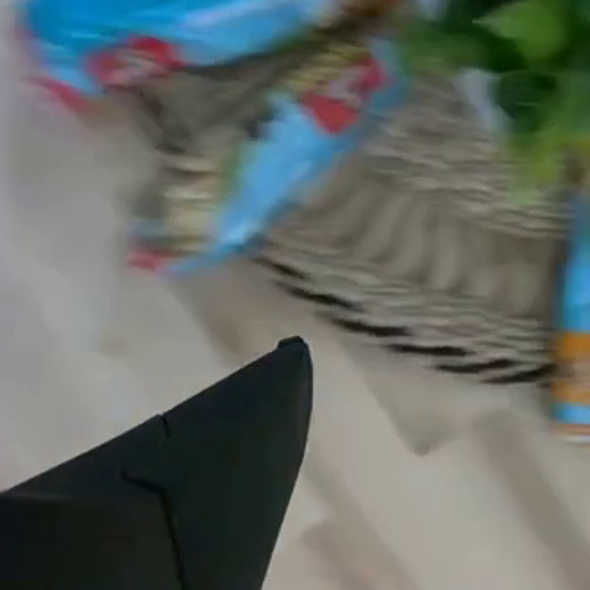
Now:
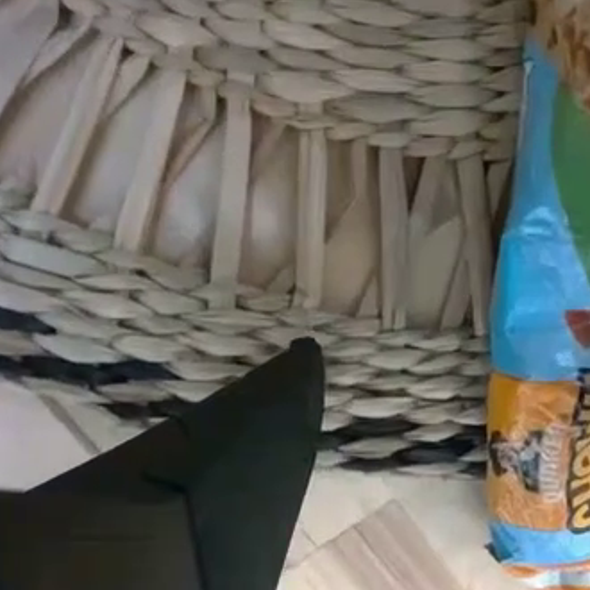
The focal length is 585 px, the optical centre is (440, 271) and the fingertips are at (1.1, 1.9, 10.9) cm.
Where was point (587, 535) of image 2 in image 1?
out of view
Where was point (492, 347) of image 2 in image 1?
[559, 321]
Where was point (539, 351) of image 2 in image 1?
[581, 321]
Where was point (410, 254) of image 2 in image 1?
[518, 278]
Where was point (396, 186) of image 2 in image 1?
[511, 249]
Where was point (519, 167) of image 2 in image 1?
[573, 243]
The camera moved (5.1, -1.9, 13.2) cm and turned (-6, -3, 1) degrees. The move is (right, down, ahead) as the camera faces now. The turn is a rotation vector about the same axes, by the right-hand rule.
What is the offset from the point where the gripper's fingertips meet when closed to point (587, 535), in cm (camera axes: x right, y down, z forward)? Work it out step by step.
Same point in image 1: out of view, so can't triangulate
Depth by eye ≈ 11.1 cm
Right of the camera = (x - centre x) × depth / focal length = (587 - 440) × 11.1 / 585 = 2.8 cm
Down from the camera = (y - centre y) × depth / focal length = (535 - 271) × 11.1 / 585 = 5.0 cm
From the fingertips = (right, down, depth) - fingertips = (2.8, 5.0, 11.1) - (1.1, 1.9, 10.9) = (1.7, 3.1, 0.2) cm
Would closing now pinch that exact spot? no
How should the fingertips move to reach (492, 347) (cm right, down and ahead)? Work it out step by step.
Same point in image 1: (559, 321)
Lens distortion: small
Corrected for the turn = (559, 321) rotated by (6, 3, -1) degrees = (591, 257)
Parallax in x = 591 - 492 = 99 px
Pixels from centre = 591 - 440 = 151 px
Depth = (focal length × move right - pixels from centre × move ahead) / parallax = (585 × 5.1 - 151 × 13.2) / 99 = (2983.5 - 1993.2) / 99 = 990.3 / 99 = 10.0 cm
Right of the camera = (x - centre x) × depth / focal length = (492 - 440) × 10.0 / 585 = 0.9 cm
Down from the camera = (y - centre y) × depth / focal length = (347 - 271) × 10.0 / 585 = 1.3 cm
From the fingertips = (right, down, depth) - fingertips = (0.9, 1.3, 10.0) - (1.1, 1.9, 10.9) = (-0.2, -0.6, -0.9) cm
Would closing now pinch that exact spot? yes
